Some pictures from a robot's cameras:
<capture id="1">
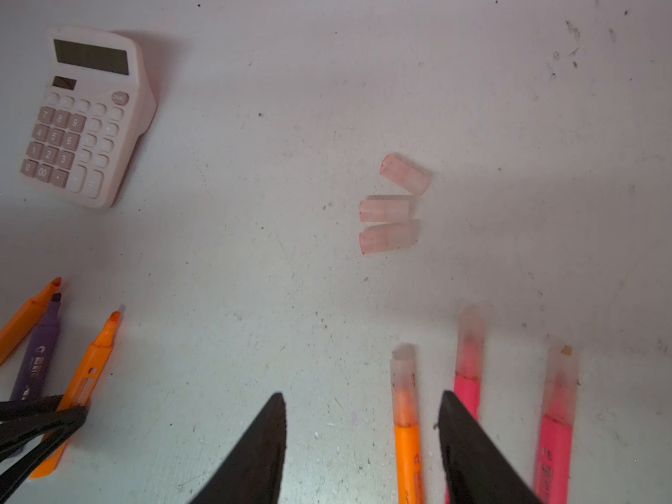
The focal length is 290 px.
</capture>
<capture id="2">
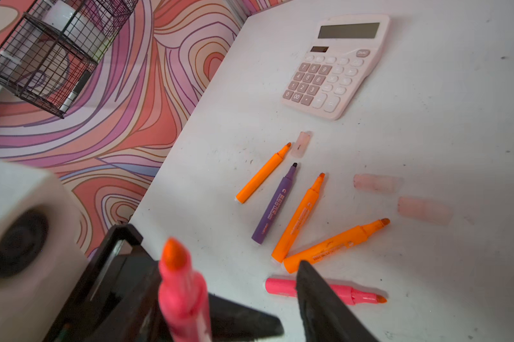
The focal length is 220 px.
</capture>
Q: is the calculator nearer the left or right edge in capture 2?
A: right
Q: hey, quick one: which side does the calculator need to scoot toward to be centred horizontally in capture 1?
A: right
